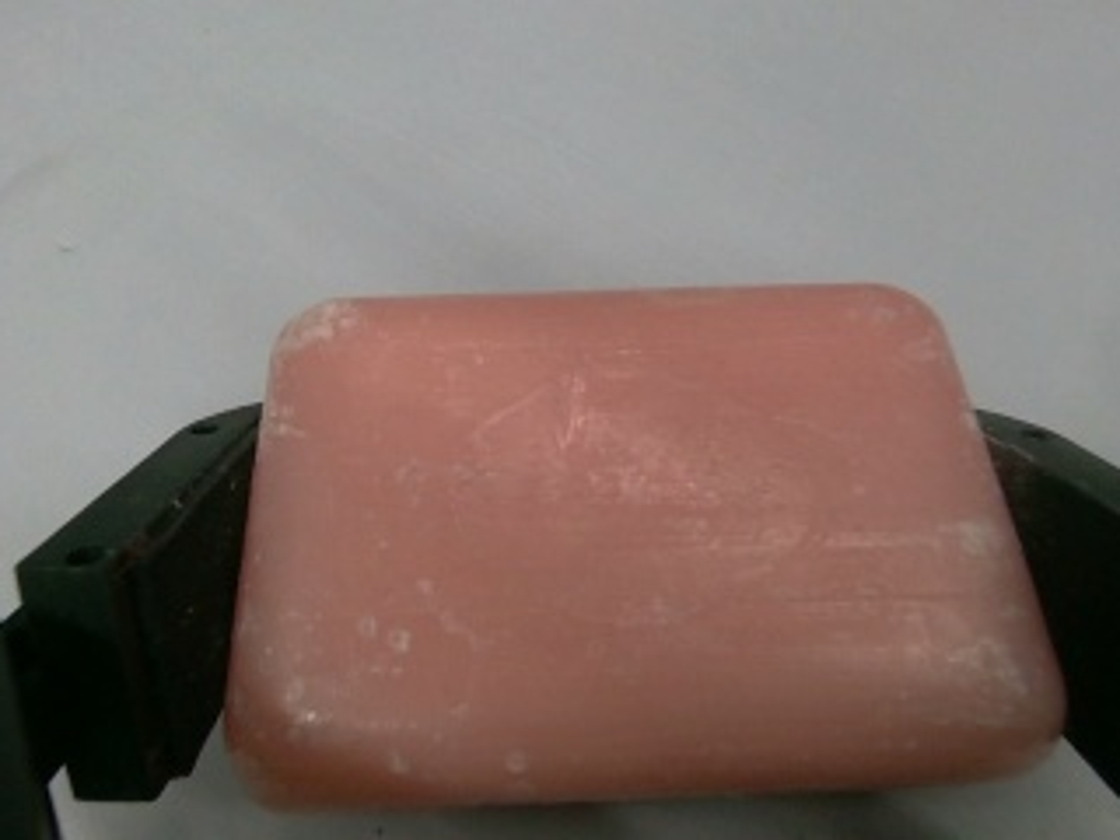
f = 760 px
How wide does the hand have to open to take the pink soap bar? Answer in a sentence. The real width of the pink soap bar is roughly 1.9 inches.
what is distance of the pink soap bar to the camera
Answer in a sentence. From the viewpoint of this photo, the pink soap bar is 2.6 inches away.
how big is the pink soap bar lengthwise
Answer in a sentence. The actual length of the pink soap bar is close to 2.8 inches.
